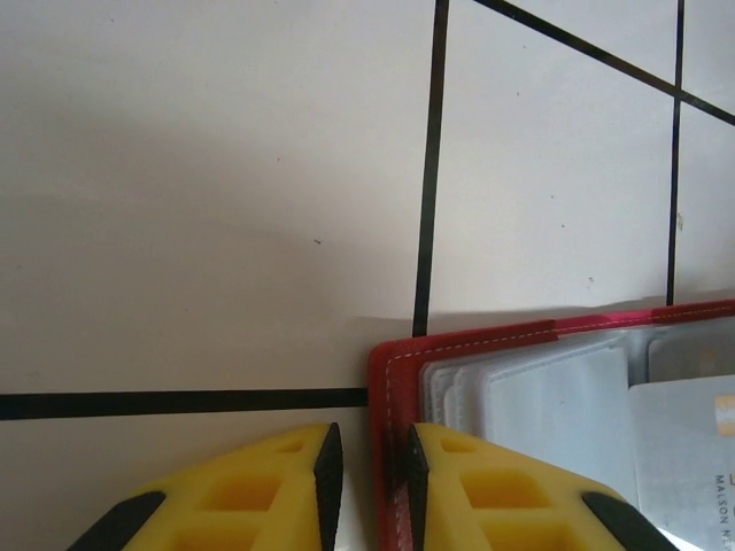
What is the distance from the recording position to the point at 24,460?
70mm

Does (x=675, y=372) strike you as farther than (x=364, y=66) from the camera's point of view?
Yes

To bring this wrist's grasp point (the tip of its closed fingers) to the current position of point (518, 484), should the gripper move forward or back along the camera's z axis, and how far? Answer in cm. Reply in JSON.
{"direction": "back", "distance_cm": 2.5}

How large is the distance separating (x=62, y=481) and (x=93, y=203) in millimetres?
45

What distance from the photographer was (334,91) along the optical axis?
9.5cm

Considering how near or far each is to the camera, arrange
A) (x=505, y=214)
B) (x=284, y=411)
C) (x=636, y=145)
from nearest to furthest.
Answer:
(x=284, y=411) → (x=505, y=214) → (x=636, y=145)

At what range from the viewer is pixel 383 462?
0.093 meters

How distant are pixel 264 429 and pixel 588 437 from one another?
7.6 cm

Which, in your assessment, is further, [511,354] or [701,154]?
[701,154]

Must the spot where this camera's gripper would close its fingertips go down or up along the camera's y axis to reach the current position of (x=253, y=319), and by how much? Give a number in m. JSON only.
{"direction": "up", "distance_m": 0.026}

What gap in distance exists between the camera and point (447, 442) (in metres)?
0.080

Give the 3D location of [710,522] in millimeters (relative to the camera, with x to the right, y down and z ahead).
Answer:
(93, 66, 122)

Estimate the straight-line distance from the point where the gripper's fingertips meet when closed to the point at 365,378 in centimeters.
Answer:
1.3

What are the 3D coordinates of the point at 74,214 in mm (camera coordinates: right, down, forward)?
(-47, -10, 73)

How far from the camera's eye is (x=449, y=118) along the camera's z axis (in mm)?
109

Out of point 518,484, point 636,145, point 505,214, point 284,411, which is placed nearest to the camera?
point 518,484

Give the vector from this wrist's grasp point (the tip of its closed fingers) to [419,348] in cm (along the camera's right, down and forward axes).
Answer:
(1.0, -1.9, 0.4)

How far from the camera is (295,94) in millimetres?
91

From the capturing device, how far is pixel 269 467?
7.1cm

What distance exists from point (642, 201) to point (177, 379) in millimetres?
144

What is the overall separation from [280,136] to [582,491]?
0.079m

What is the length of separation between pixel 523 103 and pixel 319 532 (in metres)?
0.111

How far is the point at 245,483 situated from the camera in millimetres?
71

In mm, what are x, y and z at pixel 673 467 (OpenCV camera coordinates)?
(82, 51, 120)

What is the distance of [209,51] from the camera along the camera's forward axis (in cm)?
8.3

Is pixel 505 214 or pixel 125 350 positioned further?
pixel 505 214

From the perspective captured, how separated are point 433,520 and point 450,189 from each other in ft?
0.237
